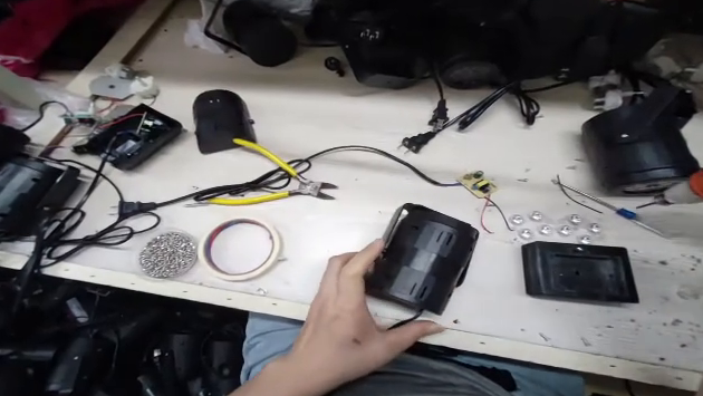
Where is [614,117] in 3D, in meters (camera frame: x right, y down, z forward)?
(0.266, -0.109, 0.369)

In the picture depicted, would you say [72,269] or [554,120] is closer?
[72,269]

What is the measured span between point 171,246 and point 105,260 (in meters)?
0.078

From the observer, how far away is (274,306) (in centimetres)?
36.0

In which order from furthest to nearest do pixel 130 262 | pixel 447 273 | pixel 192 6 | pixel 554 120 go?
1. pixel 192 6
2. pixel 554 120
3. pixel 130 262
4. pixel 447 273

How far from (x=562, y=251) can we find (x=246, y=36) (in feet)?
1.728

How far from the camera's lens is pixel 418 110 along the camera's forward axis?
0.461 m

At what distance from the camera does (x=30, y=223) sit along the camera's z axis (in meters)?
0.375

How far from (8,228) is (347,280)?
38.3 cm

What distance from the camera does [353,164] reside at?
17.03 inches

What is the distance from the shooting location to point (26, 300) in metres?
0.726

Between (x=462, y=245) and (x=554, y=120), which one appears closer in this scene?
(x=462, y=245)

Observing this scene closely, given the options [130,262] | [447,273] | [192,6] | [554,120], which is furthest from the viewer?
[192,6]

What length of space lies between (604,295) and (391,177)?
25.0 centimetres

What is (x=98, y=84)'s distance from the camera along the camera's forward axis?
482 mm

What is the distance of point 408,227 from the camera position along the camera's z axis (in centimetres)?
33.4

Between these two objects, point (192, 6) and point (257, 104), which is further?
point (192, 6)

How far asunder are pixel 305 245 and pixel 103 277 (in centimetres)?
23.3

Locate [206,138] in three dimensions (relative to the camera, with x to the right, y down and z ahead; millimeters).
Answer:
(-183, -99, 422)

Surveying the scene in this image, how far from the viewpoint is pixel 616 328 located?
1.159ft

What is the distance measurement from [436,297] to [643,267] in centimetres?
23.0

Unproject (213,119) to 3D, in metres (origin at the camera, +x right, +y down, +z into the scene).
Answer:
(-0.174, -0.132, 0.420)

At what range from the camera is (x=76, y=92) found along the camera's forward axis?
0.471 m
